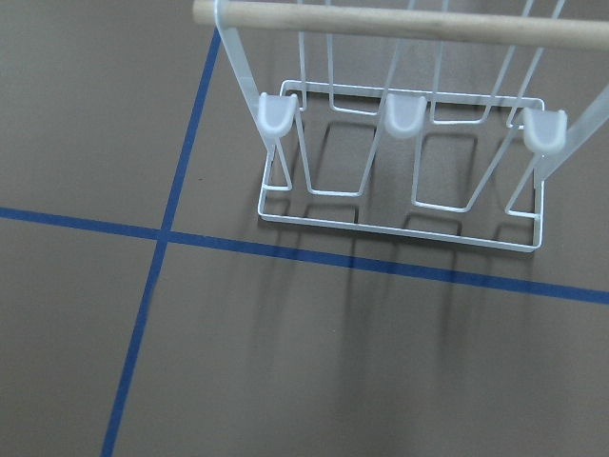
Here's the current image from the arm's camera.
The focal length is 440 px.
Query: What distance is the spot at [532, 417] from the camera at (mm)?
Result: 321
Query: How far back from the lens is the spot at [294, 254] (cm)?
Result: 37.4
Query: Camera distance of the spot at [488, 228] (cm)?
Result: 35.9
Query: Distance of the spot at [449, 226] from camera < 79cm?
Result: yes
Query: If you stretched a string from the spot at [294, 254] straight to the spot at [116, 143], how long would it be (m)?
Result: 0.208
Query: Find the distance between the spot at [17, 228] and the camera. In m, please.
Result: 0.412
